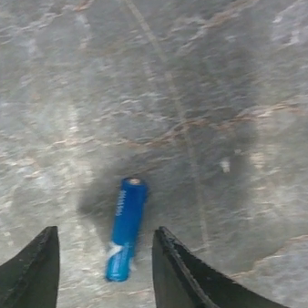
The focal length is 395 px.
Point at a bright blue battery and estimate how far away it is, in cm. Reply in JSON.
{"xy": [126, 229], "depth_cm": 15.8}
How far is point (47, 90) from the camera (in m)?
0.153
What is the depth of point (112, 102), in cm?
14.9
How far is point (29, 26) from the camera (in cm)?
14.8
